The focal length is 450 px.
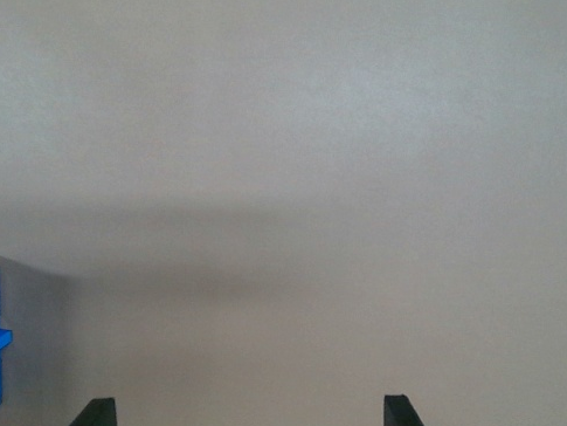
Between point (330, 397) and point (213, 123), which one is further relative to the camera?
point (330, 397)

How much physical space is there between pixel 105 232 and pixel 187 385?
0.830 ft

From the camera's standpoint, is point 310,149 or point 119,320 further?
point 119,320

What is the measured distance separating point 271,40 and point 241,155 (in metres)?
0.148

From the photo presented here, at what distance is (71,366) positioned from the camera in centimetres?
65.9

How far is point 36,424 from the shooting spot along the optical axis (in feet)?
2.220

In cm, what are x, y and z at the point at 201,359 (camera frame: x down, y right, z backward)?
(21.4, -11.9, -64.7)

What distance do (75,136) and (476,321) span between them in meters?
0.602

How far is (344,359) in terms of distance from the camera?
637 mm

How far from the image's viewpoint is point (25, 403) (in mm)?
672

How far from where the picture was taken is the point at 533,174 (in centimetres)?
58.7

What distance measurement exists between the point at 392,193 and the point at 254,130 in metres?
0.199

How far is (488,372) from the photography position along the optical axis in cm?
63.0

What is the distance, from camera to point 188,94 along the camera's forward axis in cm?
59.2

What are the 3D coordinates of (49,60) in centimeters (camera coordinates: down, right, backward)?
(-19.8, -30.4, -59.4)

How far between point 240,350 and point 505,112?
47.7 cm

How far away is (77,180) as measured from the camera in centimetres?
61.7

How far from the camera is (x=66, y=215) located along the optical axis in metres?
0.625

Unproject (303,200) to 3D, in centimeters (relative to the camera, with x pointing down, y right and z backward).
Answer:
(-1.6, 2.6, -60.6)

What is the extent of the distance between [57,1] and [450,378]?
2.396 feet

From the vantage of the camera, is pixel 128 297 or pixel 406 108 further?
pixel 128 297
